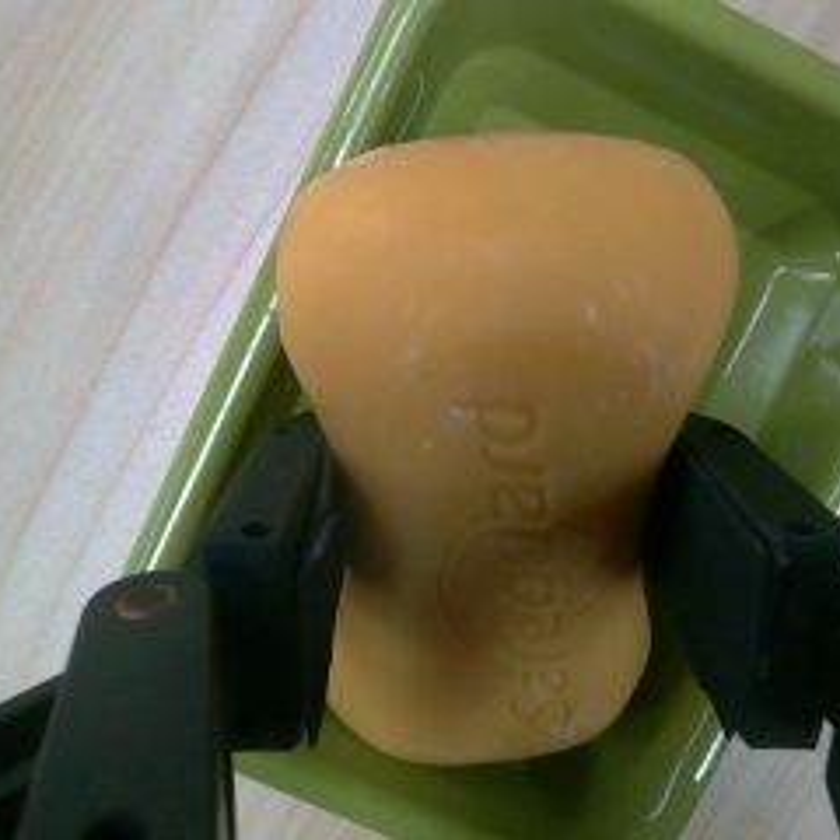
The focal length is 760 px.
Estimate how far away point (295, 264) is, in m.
0.077
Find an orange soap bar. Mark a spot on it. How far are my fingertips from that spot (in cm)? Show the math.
Where the fingertips would meet: pixel (488, 470), depth: about 11.4 cm
Orange soap bar: pixel (509, 264), depth: about 7.2 cm
Ahead = object depth - fingertip depth = 7.2 - 11.4 = -4.2 cm
Right of the fingertips: about -0.2 cm
Down from the fingertips: about -2.2 cm
Total distance = sqrt(ahead^2 + right^2 + down^2) = sqrt((-4.2)^2 + (-0.2)^2 + (-2.2)^2) = 4.7 cm
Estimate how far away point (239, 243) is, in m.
0.139
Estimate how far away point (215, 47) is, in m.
0.136
